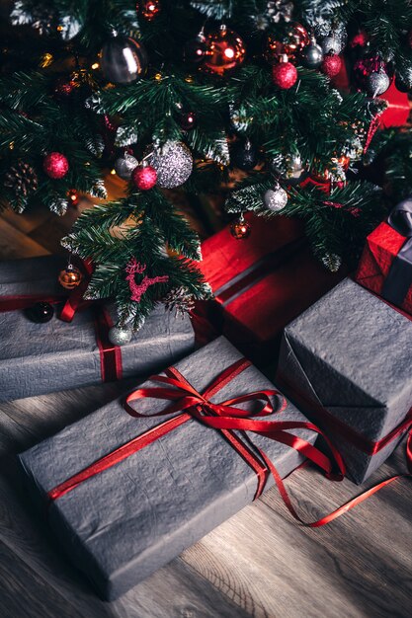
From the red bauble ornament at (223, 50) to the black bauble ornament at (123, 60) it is 0.14 m.
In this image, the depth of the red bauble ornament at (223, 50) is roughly 1.22 m.
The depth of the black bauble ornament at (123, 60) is 1.17 m.
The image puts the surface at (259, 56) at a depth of 1.30 m.
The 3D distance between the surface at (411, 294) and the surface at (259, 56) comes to 0.40 m.
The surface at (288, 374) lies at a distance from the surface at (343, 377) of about 0.11 m.
